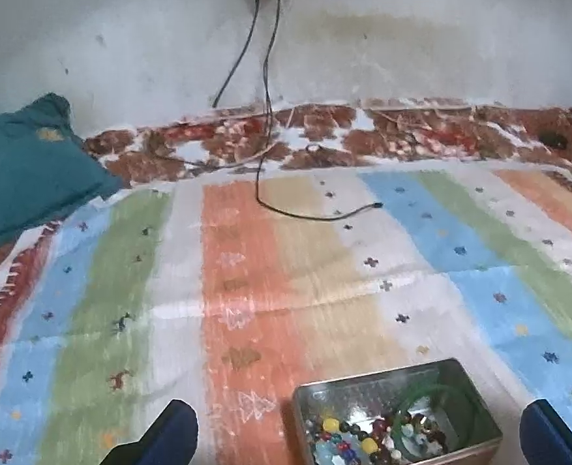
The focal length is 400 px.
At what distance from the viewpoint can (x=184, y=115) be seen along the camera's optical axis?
1118 millimetres

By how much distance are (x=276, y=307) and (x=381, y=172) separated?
485mm

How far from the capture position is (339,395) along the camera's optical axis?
0.301 meters

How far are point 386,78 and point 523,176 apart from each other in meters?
0.504

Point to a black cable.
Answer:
(293, 215)

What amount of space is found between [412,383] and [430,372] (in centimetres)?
1.8

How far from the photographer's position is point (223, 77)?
1.081m

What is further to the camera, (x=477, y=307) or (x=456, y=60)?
(x=456, y=60)

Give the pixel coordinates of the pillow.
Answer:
(19,177)

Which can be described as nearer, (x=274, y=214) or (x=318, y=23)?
(x=274, y=214)

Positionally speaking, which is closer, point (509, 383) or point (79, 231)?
point (509, 383)

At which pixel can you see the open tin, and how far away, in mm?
(395,441), 297 mm

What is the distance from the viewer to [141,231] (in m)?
0.656

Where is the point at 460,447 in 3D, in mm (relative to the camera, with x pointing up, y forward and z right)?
(-180, 280, 144)

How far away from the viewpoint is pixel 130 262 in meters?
0.578

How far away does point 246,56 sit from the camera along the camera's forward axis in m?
1.058

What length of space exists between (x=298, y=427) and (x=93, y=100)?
3.690 ft

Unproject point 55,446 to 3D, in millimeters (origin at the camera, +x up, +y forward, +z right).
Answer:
(-189, 302, -235)

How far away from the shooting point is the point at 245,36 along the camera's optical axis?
103.3cm

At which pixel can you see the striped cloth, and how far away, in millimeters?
(417,282), 497 millimeters

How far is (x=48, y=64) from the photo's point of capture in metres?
0.977
